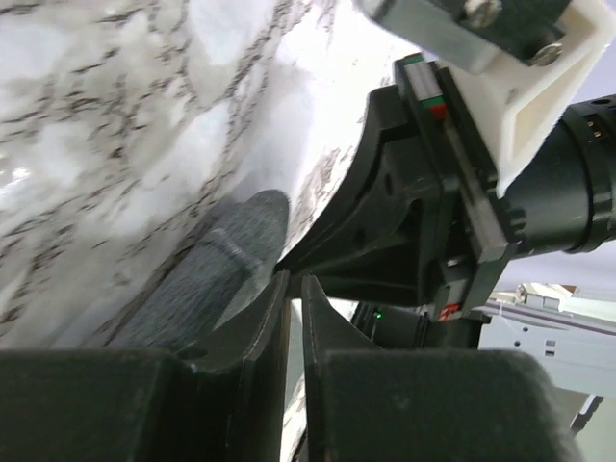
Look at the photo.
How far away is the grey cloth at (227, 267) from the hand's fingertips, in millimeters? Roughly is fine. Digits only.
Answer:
27
